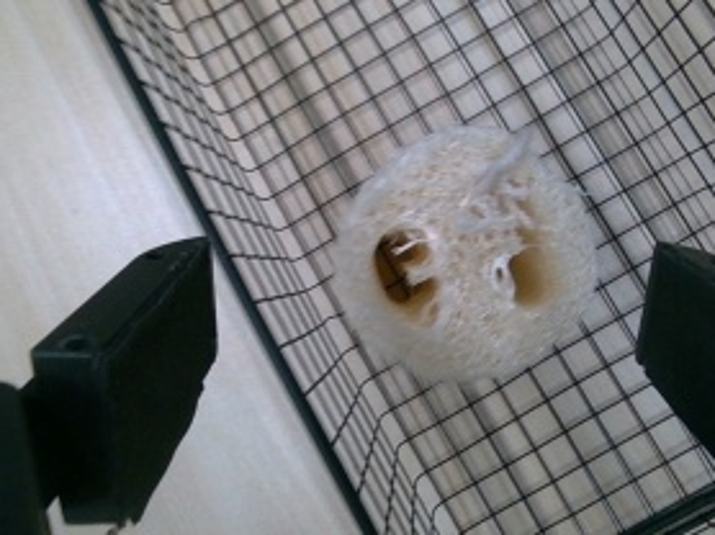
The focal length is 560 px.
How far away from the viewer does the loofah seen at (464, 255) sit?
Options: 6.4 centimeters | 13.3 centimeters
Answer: 13.3 centimeters
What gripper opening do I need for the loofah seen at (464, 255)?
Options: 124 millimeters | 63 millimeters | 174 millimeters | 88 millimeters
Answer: 63 millimeters
